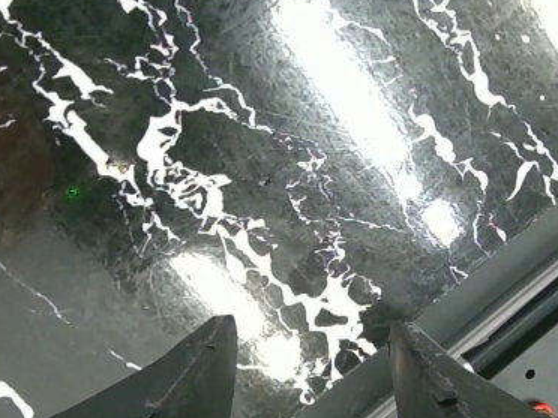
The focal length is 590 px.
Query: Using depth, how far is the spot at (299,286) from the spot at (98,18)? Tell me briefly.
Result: Estimated: 146 mm.
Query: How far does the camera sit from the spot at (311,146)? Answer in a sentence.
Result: Its depth is about 273 mm.
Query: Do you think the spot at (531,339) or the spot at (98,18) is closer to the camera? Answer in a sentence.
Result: The spot at (98,18) is the nearer one.
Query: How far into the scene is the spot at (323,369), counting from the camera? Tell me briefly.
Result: Roughly 295 mm.
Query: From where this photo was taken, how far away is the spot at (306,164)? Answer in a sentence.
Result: It's 274 mm away.
